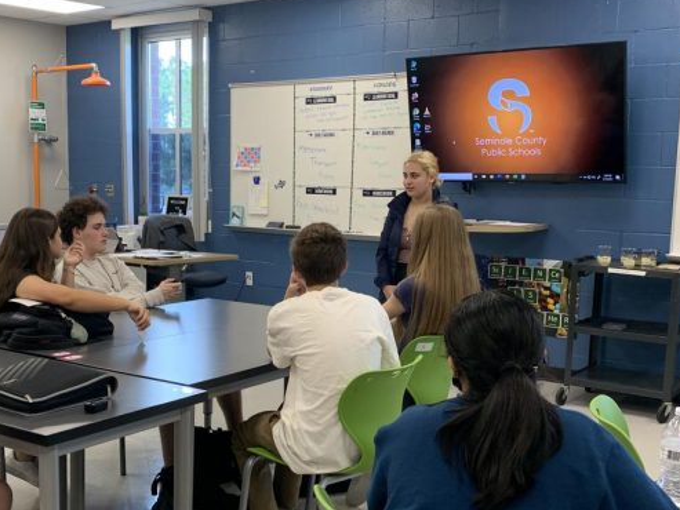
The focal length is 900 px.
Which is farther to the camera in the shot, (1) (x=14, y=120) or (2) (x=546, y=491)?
(1) (x=14, y=120)

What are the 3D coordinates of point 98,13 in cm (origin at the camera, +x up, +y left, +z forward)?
(215, 215, 806)

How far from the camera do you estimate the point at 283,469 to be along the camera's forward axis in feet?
10.7

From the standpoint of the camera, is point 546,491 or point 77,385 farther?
point 77,385

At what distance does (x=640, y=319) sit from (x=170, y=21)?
4.63 meters

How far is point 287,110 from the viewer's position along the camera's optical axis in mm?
7280

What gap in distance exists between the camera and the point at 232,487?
311cm

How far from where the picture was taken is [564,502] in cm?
138

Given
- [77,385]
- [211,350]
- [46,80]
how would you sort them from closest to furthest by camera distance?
1. [77,385]
2. [211,350]
3. [46,80]

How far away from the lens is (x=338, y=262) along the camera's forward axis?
2.88 meters

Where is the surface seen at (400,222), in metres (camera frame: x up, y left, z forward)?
(0.16, -0.31, 4.70)

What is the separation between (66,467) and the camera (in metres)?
3.24

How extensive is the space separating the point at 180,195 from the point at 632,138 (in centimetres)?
411

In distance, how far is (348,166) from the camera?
6957mm

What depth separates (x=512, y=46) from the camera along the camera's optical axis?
240 inches

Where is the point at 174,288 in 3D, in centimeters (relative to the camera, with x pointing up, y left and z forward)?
(-15, 72, 390)

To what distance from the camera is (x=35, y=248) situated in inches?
126

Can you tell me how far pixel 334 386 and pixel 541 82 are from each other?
3.68 metres

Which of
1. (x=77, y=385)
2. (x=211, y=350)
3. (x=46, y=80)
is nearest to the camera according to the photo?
(x=77, y=385)

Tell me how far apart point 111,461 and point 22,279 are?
127 cm

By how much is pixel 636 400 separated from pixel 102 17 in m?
5.70

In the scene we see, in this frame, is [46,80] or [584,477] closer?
[584,477]

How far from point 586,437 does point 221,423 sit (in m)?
3.65
